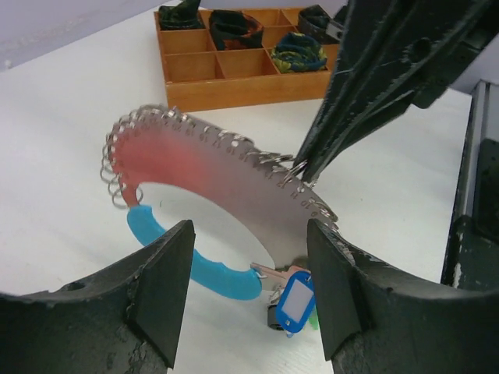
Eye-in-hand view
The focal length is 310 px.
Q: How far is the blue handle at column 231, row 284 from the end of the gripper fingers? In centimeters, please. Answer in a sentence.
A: The Euclidean distance from the gripper fingertips to the blue handle at column 231, row 284 is 9.8 centimeters.
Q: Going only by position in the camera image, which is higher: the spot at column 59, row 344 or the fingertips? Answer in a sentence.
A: The fingertips are higher in the camera image.
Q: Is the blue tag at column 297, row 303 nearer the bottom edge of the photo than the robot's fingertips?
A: Yes.
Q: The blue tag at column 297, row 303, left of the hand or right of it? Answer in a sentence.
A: Relative to the end effector, the blue tag at column 297, row 303 falls on the right.
